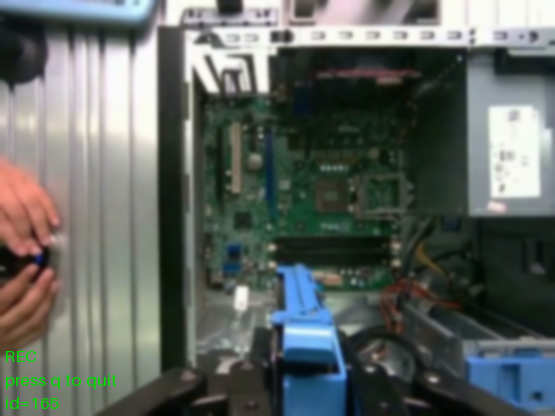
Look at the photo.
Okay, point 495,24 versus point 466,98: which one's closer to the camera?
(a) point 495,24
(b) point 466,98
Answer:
b
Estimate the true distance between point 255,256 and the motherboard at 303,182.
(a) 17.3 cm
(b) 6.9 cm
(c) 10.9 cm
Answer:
c
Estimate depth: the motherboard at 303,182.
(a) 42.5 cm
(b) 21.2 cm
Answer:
a
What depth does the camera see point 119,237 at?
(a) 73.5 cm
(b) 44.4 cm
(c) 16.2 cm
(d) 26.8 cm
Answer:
b
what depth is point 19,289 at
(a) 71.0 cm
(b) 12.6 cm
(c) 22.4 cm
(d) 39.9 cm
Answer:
d
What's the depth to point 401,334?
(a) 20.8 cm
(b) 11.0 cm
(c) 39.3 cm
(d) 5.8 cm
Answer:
c
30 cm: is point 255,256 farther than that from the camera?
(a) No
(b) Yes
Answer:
b
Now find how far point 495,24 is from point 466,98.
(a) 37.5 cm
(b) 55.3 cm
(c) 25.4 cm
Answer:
c
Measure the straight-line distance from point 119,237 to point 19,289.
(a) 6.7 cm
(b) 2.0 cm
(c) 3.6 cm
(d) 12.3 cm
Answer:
d
